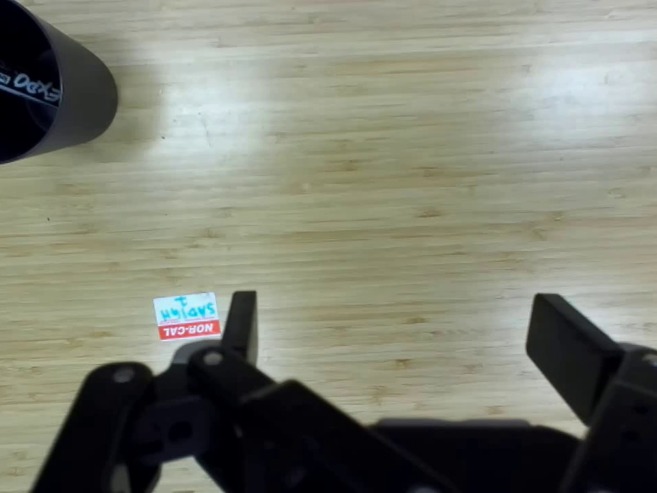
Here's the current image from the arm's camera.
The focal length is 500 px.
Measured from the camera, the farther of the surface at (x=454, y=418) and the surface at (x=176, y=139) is the surface at (x=454, y=418).
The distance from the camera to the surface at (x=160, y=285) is 0.401 meters.
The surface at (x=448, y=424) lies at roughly 0.097 meters from the camera.
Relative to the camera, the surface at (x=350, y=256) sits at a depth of 0.406 meters.
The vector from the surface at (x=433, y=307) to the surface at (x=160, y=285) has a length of 0.225 meters.
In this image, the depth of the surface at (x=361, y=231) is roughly 0.402 meters.
